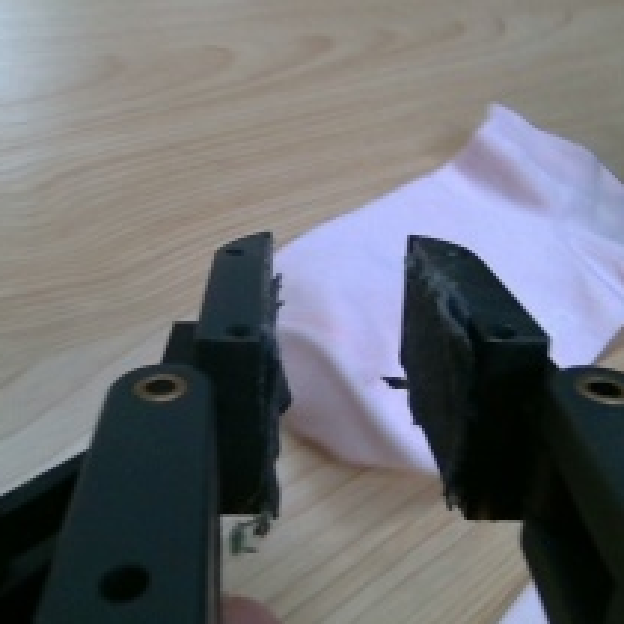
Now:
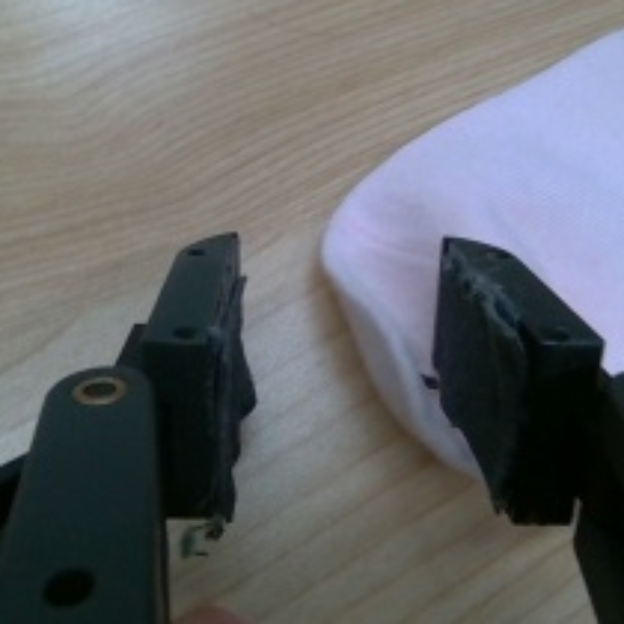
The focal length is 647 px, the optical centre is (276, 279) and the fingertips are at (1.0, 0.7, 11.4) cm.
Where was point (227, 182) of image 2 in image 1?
[151, 267]
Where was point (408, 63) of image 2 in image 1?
[284, 190]
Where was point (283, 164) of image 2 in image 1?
[194, 256]
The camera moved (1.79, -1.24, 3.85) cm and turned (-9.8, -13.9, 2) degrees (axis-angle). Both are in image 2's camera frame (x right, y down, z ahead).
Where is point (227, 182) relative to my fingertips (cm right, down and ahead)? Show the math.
Match in image 1: (151, 267)
Lens distortion: small
With the camera's turn undone = (151, 267) rotated by (9.8, 13.9, -2) degrees = (307, 157)
Shift in x = 307 - 227 = 80 px
Pixels from centre = 307 - 276 = 31 px
Depth = (focal length · move right - pixels from centre · move ahead) / shift = (647 · 1.79 - 31 · 3.85) / 80 = (1158.13 - 119.35) / 80 = 1038.78 / 80 = 13.0 cm
Right of the camera = (x - centre x) · depth / focal length = (227 - 276) · 13.0 / 647 = -1.0 cm
Down from the camera = (y - centre y) · depth / focal length = (182 - 279) · 13.0 / 647 = -1.9 cm
Offset = (right, down, depth) - fingertips = (-1.0, -1.9, 13.0) - (1.0, 0.7, 11.4) = (-2.0, -2.6, 1.6) cm
If I closed now, would that point be between the fingertips? no
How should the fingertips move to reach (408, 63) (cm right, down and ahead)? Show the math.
Match in image 1: (284, 190)
Lens distortion: small
With the camera's turn undone = (284, 190) rotated by (9.8, 13.9, -2) degrees = (443, 65)
Shift in x = 443 - 408 = 35 px
Pixels from centre = 443 - 276 = 167 px
Depth = (focal length · move right - pixels from centre · move ahead) / shift = (647 · 1.79 - 167 · 3.85) / 35 = (1158.13 - 642.95) / 35 = 515.18 / 35 = 14.7 cm
Right of the camera = (x - centre x) · depth / focal length = (408 - 276) · 14.7 / 647 = 3.0 cm
Down from the camera = (y - centre y) · depth / focal length = (63 - 279) · 14.7 / 647 = -4.9 cm
Offset = (right, down, depth) - fingertips = (3.0, -4.9, 14.7) - (1.0, 0.7, 11.4) = (2.0, -5.6, 3.3) cm
If I closed now, would that point be between the fingertips? no
